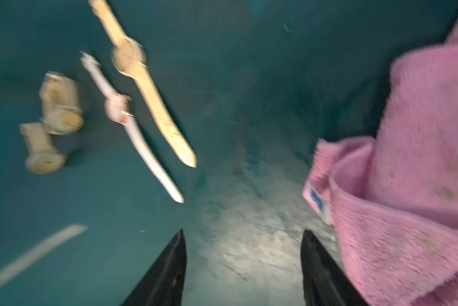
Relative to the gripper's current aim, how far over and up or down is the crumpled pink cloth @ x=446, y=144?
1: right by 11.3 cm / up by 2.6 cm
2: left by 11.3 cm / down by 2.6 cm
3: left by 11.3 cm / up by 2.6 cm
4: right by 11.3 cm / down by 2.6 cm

1: right by 11.3 cm / up by 2.6 cm

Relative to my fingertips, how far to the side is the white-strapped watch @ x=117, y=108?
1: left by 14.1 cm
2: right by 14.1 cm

1: left by 14.1 cm

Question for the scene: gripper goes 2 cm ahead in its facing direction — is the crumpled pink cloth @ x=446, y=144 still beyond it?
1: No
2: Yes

2: Yes

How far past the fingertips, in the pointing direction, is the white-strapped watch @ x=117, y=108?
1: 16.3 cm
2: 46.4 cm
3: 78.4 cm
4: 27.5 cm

1: 16.3 cm

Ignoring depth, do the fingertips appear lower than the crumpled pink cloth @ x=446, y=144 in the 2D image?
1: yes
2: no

1: yes

